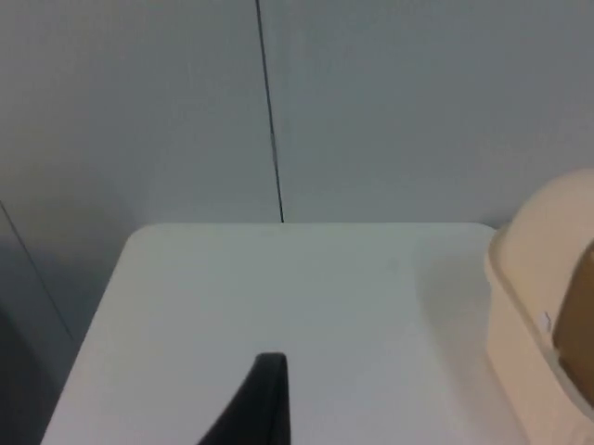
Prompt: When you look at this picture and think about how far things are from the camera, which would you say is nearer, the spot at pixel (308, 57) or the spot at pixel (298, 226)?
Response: spot at pixel (308, 57)

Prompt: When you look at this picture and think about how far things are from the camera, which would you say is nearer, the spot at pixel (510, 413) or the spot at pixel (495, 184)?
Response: spot at pixel (510, 413)

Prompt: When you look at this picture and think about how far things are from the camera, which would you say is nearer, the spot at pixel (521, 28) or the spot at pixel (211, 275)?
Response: spot at pixel (521, 28)

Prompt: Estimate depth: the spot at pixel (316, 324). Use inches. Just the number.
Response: 25.3

